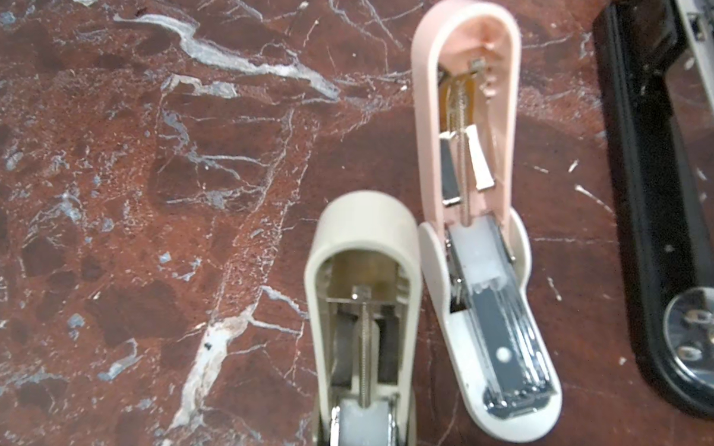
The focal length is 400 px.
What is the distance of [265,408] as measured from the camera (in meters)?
0.126

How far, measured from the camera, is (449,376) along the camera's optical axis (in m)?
0.127

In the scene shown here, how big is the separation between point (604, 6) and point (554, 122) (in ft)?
0.215

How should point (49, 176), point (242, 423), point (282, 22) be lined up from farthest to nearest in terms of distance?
point (282, 22), point (49, 176), point (242, 423)

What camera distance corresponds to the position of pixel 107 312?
0.467 ft

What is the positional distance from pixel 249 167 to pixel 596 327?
5.41 inches

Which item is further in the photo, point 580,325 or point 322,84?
point 322,84

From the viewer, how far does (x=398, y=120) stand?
0.562 ft

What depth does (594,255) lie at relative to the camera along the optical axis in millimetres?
142

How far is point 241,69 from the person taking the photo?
0.188m

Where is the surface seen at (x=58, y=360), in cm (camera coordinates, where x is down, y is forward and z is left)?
(4.6, 13.6, 10.7)

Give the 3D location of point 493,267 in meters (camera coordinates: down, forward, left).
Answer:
(0.013, 0.121, -0.040)

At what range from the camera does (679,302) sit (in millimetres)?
125

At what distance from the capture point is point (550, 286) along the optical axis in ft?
0.454

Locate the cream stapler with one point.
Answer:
(362, 298)

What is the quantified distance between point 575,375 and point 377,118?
114mm

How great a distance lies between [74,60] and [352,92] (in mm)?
138

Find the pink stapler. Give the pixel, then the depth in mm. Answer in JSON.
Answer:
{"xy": [470, 149], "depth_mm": 114}

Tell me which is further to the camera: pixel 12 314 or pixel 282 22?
pixel 282 22

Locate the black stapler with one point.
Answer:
(699, 212)
